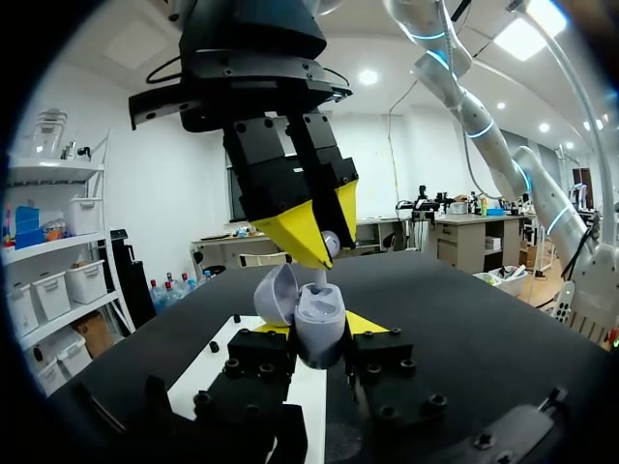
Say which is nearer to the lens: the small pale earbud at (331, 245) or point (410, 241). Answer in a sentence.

The nearer to the camera, of the small pale earbud at (331, 245) and point (410, 241), is the small pale earbud at (331, 245).

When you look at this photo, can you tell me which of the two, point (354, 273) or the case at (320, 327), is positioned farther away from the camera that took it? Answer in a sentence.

Between point (354, 273) and the case at (320, 327), the greater distance from the camera belongs to point (354, 273).

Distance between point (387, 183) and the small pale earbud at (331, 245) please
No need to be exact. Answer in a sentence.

The vector from point (387, 183) to the small pale earbud at (331, 245) has a length of 291 centimeters.

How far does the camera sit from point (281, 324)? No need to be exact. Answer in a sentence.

The distance from the camera to point (281, 324) comes out to 8 centimeters.

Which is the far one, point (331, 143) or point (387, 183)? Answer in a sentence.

Measured from the camera, the farther of point (331, 143) and point (387, 183) is point (387, 183).

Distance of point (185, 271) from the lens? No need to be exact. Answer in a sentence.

In camera coordinates, point (185, 271) has a depth of 208 centimeters.

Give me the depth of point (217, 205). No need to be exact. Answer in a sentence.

From where the picture was taken, point (217, 205) is about 289 centimeters away.

